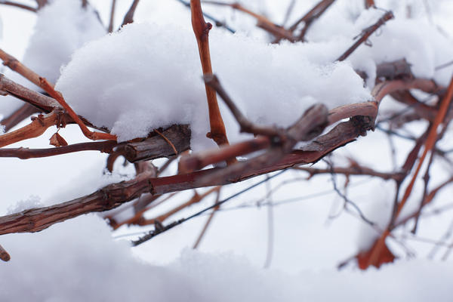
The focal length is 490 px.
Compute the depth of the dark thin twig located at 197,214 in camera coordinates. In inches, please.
14.6 in
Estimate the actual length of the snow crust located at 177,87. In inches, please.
7.8 in
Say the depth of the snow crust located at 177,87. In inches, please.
12.3 in
